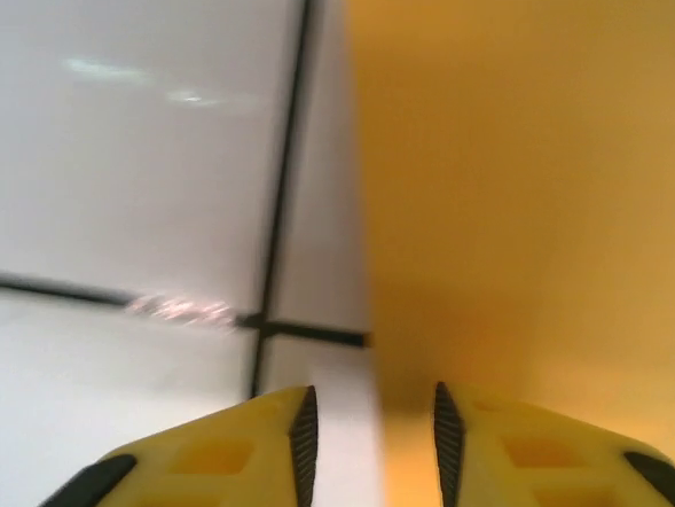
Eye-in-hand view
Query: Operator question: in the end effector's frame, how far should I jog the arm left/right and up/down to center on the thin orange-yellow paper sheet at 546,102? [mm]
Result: Right 33 millimeters, up 57 millimeters
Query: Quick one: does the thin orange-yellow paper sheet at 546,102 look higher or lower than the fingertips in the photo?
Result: Higher
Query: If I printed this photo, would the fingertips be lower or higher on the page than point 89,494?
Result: Higher
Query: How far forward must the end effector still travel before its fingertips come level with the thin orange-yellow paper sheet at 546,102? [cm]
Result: About 2 centimeters
